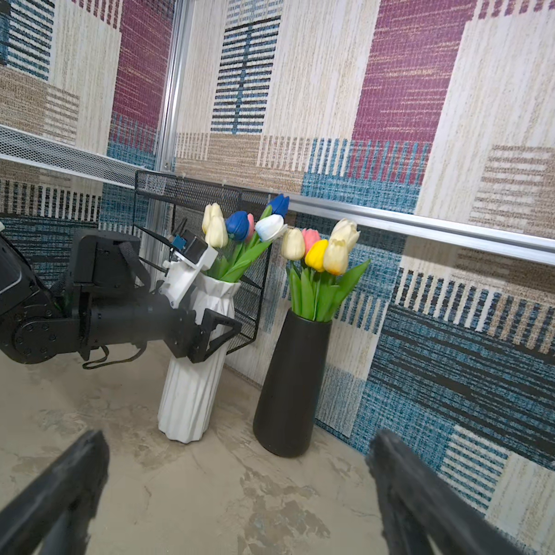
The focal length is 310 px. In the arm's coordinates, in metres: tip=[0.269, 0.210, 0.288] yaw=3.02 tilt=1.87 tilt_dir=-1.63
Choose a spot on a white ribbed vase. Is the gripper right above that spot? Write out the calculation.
White ribbed vase: at (188, 398)
Where the gripper would land: below the picture
Gap right in the picture ≈ -0.030 m
Gap up in the picture ≈ 0.348 m
Picture right, in the arm's axes = (cos(yaw), sin(yaw)) = (cos(3.02), sin(3.02)) = (-0.993, 0.121)
Picture up, in the arm's axes = (-sin(yaw), cos(yaw)) = (-0.121, -0.993)
Move = gap right * picture right + gap up * picture up = -0.030 * (-0.993, 0.121) + 0.348 * (-0.121, -0.993) = (-0.012, -0.349) m
Target = tip + move = (0.269, 0.210) + (-0.012, -0.349) = (0.257, -0.139) m
Distance to move = sqrt((-0.012)^2 + (-0.349)^2) = 0.349 m
Lined up (within 0.02 m)? 0.349 >= 0.02, so no
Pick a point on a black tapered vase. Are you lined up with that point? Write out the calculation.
Black tapered vase: at (290, 385)
Where the gripper would land: below the picture
Gap right in the picture ≈ 0.118 m
Gap up in the picture ≈ 0.363 m
Picture right, in the arm's axes = (cos(yaw), sin(yaw)) = (cos(3.02), sin(3.02)) = (-0.993, 0.121)
Picture up, in the arm's axes = (-sin(yaw), cos(yaw)) = (-0.121, -0.993)
Move = gap right * picture right + gap up * picture up = 0.118 * (-0.993, 0.121) + 0.363 * (-0.121, -0.993) = (-0.161, -0.346) m
Target = tip + move = (0.269, 0.210) + (-0.161, -0.346) = (0.108, -0.136) m
Distance to move = sqrt((-0.161)^2 + (-0.346)^2) = 0.382 m
Lined up (within 0.02 m)? 0.382 >= 0.02, so no
